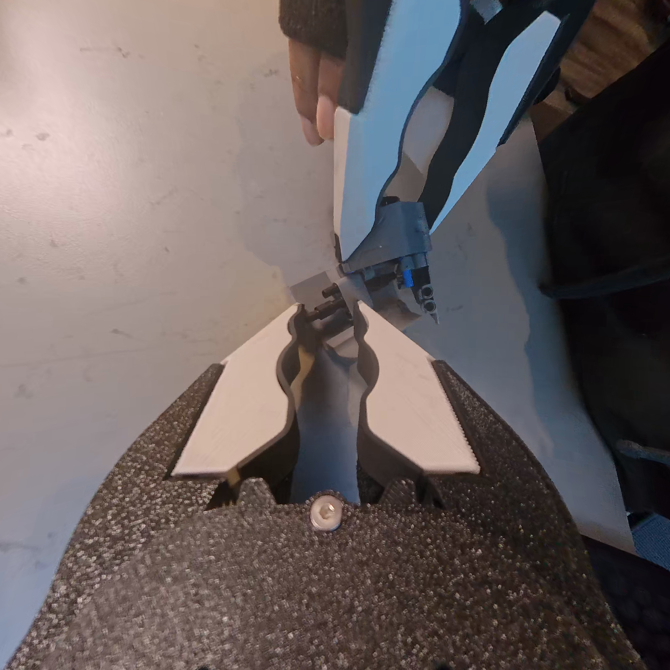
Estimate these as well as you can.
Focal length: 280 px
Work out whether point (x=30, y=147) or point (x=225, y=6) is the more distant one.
point (x=225, y=6)
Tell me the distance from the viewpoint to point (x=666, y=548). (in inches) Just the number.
12
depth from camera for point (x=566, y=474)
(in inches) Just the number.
8
